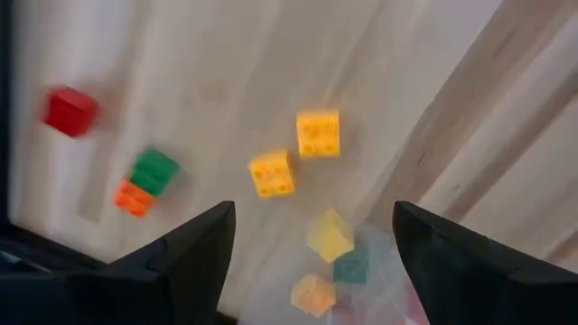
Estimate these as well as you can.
If this photo were printed on thin paper and viewed through the back against a light, would the small yellow block at column 330, row 231 appear to the right or left of the green block at column 155, row 168?
left
Making a two-panel strip of the small yellow block at column 330, row 231 and the orange block at column 133, row 199 arranged as they are in the photo, which panel goes on the left, the small yellow block at column 330, row 231 or the orange block at column 133, row 199?
the orange block
In image coordinates where y increases downward, which object has the smaller y value: the yellow cube at column 318, row 123 or the small yellow block at column 330, row 231?
the yellow cube
If you rotated the image a full 360 degrees, which side of the green block at column 155, row 168 would the yellow cube at column 318, row 123 be on, right or left?
right
If the picture were mirrored horizontally, on which side of the yellow cube at column 318, row 123 would the orange block at column 133, row 199 show up, left or right?
right
